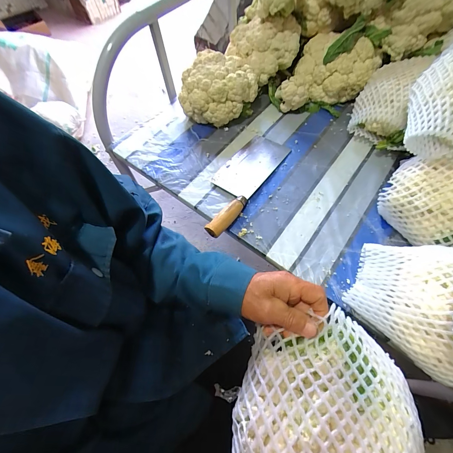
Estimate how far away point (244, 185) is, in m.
0.507
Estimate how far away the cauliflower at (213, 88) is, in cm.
58.4
